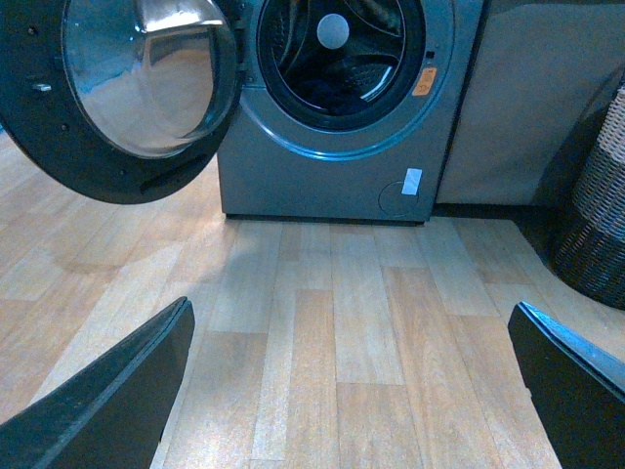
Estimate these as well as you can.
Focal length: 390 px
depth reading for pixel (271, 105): 0.935 metres
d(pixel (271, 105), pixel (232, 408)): 0.671 metres
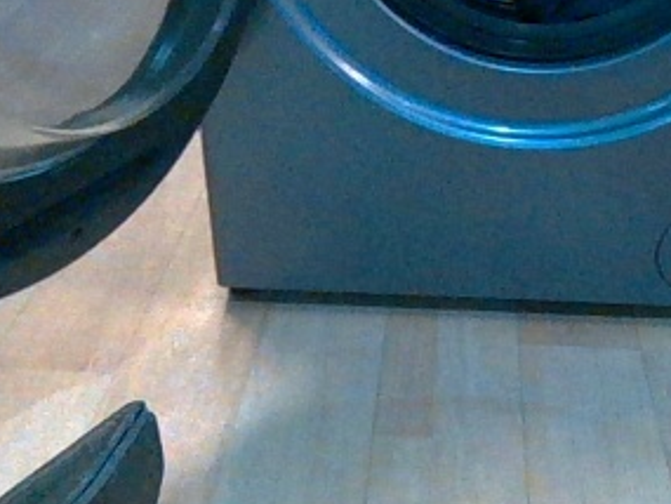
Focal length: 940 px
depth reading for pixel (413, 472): 0.836 metres
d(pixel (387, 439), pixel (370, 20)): 0.383 metres
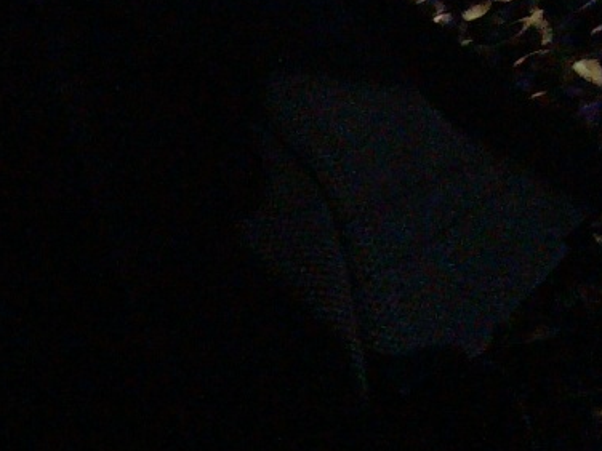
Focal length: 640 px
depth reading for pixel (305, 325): 0.078 metres
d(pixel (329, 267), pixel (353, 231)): 0.007 metres
